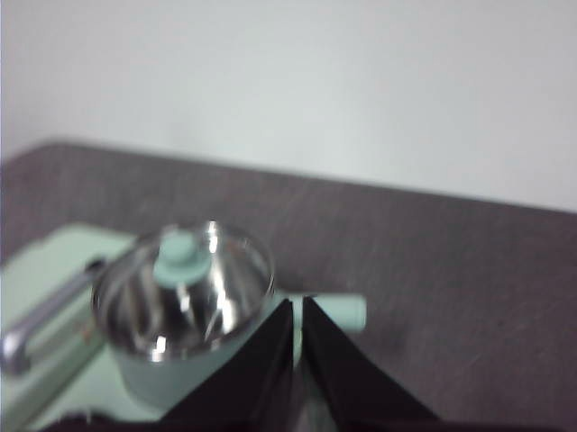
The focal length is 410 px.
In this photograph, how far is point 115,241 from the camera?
1.666 ft

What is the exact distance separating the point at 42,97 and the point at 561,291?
1.096 m

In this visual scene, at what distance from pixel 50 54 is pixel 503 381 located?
101.2 cm

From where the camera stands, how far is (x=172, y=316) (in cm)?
40.1

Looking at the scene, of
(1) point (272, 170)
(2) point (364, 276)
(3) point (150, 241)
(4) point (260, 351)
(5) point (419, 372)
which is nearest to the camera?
(4) point (260, 351)

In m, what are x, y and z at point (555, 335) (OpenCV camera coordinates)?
(0.306, 0.142, 0.479)

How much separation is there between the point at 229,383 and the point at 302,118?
2.353ft

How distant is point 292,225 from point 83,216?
369 millimetres

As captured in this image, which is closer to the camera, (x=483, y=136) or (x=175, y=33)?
(x=483, y=136)

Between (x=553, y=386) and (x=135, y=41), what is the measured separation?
85.6cm

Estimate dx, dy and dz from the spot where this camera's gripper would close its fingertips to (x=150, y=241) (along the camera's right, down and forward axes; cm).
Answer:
(-14.6, -0.3, 28.3)

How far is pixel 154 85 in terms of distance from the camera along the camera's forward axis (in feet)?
2.728

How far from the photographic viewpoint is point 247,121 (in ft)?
2.641

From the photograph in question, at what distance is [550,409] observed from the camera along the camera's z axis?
40.6 centimetres

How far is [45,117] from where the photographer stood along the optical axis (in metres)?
0.990

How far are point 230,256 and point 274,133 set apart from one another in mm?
444

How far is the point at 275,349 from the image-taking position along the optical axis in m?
0.089

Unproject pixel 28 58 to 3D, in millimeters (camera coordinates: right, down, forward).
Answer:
(-594, -347, 904)

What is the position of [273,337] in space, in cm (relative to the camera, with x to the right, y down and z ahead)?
(-0.5, 2.9, 9.5)

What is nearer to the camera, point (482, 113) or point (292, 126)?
point (482, 113)

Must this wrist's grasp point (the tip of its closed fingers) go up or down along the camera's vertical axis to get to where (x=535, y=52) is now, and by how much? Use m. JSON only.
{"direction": "up", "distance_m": 0.260}

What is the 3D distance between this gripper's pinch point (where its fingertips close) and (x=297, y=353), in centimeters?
31.1

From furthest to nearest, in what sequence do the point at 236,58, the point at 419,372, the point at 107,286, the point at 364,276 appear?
1. the point at 236,58
2. the point at 364,276
3. the point at 419,372
4. the point at 107,286

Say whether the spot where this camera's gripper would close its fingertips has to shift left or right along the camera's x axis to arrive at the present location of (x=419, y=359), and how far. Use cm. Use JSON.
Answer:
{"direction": "right", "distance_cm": 13.8}

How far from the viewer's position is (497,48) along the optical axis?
59.1 centimetres

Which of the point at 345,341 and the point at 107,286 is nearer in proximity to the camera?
the point at 345,341

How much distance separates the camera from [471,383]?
432 millimetres
